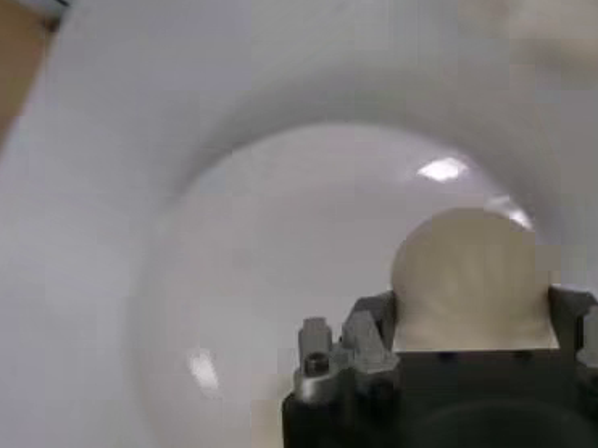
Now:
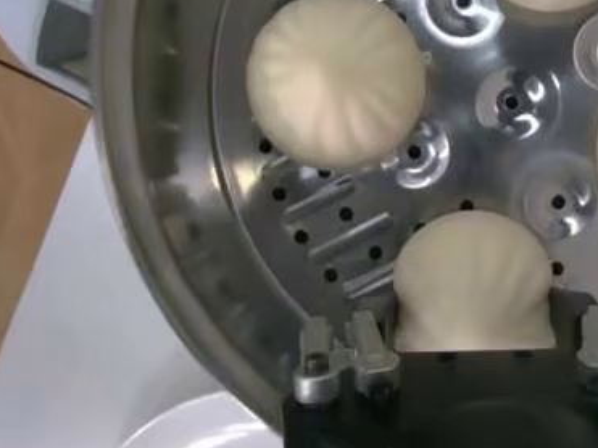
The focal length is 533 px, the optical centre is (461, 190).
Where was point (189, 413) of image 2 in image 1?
[262, 159]
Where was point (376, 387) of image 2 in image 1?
on the gripper
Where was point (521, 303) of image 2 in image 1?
moved
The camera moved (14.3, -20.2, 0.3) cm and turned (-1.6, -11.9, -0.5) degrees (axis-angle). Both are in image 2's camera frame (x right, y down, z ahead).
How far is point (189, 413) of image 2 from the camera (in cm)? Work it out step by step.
Same point in image 1: (262, 159)
Lens distortion: small
Without the rotation = (262, 159) rotated by (1.6, 11.9, 0.5) degrees = (381, 145)
Shift in y = 145 - 413 = -268 px
Pixels from centre = 145 - 190 = -45 px
Depth = (focal length · move down - pixels from centre · move ahead) / shift = (533 · (-20.2) - (-45) · 0.3) / (-268) = (-10766.6 - (-13.5)) / (-268) = -10753.1 / (-268) = 40.1 cm
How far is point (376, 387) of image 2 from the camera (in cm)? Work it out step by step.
Same point in image 1: it moves with the camera, so can't triangulate
Depth by eye ≈ 14.3 cm
